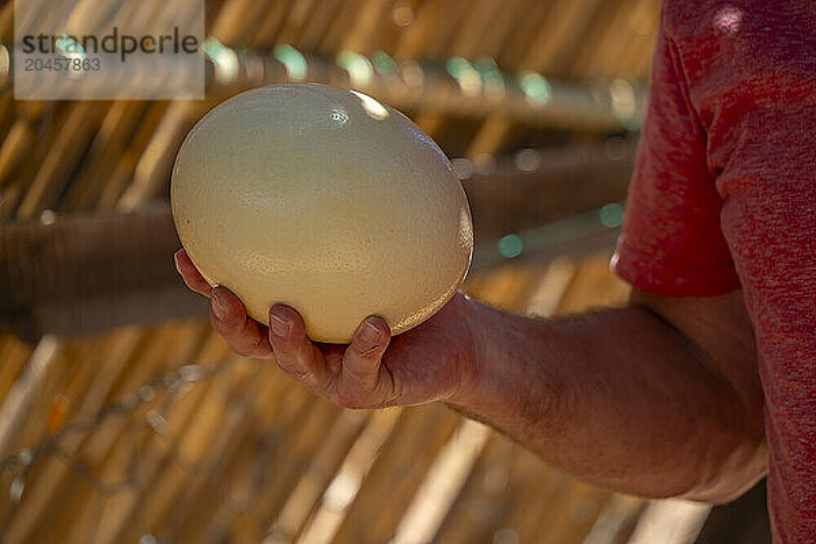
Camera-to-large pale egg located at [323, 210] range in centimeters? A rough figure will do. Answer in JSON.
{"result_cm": 82}

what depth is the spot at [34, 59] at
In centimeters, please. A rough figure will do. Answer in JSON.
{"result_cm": 101}

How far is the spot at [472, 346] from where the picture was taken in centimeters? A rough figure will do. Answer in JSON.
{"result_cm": 91}

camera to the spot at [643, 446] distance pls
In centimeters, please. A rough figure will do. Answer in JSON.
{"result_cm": 104}

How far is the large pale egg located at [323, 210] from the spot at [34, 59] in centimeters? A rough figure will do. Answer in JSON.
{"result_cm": 28}

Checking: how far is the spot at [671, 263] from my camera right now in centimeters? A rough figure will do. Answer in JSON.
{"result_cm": 103}

